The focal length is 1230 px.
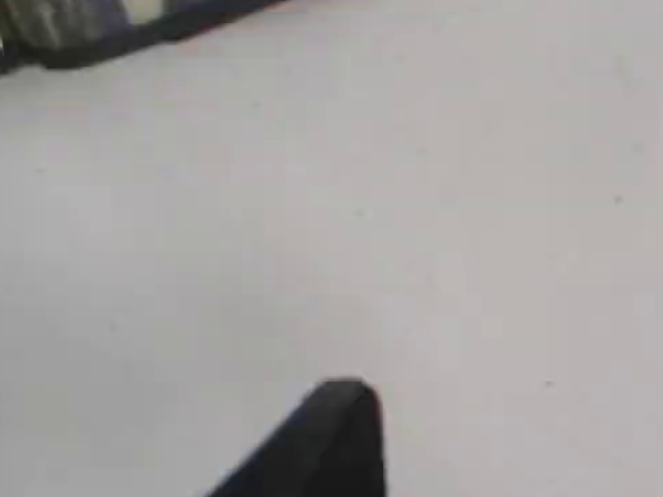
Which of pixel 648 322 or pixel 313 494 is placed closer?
pixel 313 494

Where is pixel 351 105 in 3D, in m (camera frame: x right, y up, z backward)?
(0.003, 0.020, -0.170)

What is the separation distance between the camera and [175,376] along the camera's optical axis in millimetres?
216

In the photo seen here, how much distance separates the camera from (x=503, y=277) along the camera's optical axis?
0.573 ft

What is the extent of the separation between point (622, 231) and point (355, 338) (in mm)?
50

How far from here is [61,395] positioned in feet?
0.76

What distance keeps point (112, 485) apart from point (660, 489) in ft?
0.34

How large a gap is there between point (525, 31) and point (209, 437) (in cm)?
10.0

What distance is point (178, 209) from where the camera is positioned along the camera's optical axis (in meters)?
0.20

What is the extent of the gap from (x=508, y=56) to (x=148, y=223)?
0.07 meters

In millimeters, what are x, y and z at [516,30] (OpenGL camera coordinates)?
(23, 27, -152)

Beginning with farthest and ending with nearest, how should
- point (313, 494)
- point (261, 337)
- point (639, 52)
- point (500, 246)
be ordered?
point (261, 337) > point (500, 246) > point (639, 52) > point (313, 494)

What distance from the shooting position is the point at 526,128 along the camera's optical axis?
0.16 m

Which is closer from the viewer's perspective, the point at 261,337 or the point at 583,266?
the point at 583,266

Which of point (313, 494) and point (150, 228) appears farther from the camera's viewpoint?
point (150, 228)

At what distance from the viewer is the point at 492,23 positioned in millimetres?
153

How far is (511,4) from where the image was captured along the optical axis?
151mm

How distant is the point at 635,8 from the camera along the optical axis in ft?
0.47

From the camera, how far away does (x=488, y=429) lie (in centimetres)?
19.1

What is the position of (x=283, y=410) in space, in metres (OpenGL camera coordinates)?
(-0.007, -0.026, -0.209)

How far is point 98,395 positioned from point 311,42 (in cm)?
8.7

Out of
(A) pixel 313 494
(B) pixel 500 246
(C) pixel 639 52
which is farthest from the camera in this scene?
(B) pixel 500 246
